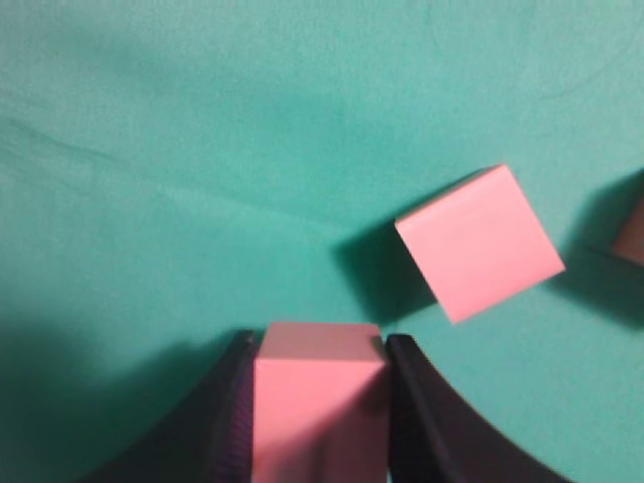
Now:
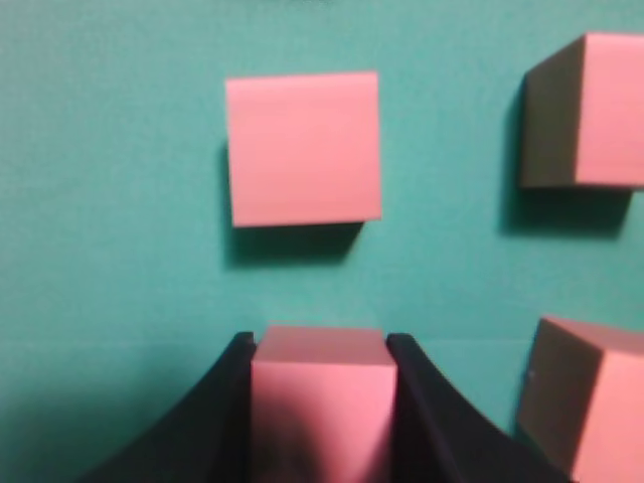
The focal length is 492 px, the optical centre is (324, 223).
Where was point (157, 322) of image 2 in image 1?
out of view
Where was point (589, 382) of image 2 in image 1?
out of view
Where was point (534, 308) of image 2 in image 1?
out of view
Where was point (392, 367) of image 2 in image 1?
on the gripper
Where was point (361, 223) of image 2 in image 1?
out of view
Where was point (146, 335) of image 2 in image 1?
out of view
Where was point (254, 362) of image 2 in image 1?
on the gripper
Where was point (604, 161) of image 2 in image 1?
out of view
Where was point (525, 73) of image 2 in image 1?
out of view
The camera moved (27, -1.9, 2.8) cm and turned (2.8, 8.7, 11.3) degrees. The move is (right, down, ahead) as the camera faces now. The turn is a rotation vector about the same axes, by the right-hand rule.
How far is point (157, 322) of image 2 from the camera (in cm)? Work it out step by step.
Same point in image 1: out of view, so can't triangulate
Depth ≈ 13.1 cm
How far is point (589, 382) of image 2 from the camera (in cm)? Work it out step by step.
Same point in image 1: out of view, so can't triangulate
Depth ≈ 10.3 cm
